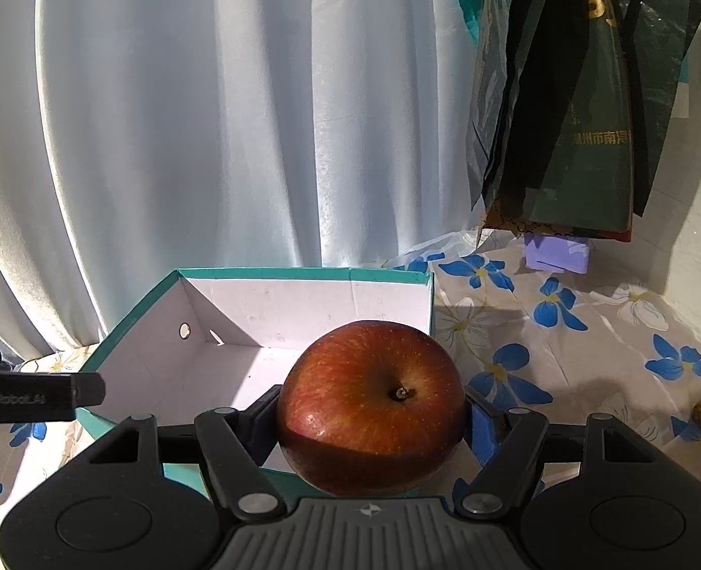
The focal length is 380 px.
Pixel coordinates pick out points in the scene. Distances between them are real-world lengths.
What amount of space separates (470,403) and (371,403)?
0.036m

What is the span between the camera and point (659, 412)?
0.877 feet

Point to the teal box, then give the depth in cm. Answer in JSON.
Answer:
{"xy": [136, 320], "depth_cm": 34.5}

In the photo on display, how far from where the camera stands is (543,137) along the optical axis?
0.959ft

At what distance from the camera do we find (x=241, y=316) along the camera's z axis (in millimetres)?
413

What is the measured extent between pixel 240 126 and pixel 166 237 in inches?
6.81

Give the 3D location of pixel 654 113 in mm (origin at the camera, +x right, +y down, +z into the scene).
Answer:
(259, -154, 224)

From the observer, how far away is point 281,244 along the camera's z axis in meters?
0.527

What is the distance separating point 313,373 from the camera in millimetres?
108

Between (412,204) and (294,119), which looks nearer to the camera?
(294,119)

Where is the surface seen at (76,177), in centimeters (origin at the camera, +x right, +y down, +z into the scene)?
(-32.9, -13.2, 35.5)

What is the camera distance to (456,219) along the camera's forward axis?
1.874ft

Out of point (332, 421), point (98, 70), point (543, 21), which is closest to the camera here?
point (332, 421)

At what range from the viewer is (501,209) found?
1.237 ft

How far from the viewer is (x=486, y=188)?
330 mm

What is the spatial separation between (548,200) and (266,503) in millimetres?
354

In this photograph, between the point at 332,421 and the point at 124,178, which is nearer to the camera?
the point at 332,421

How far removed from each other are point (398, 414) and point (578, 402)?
0.301 metres
